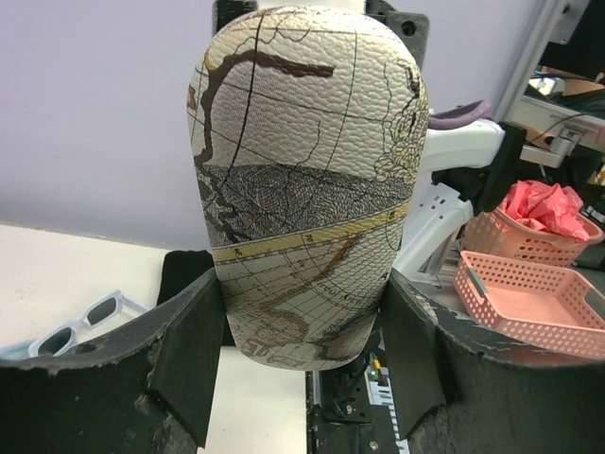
is point (535, 30) behind point (531, 295) depth-wise
Yes or no?
=> no
Kindly provide the distance between point (174, 340) and point (1, 231).
=> 32.2 inches
What's the depth of point (1, 231) in this frame?
=> 27.1 inches
Quick sanity check: point (437, 201) more than 10 inches out from the camera? Yes or no?
=> yes
Given point (174, 340) and point (565, 295), return the one farther from the camera.
=> point (565, 295)
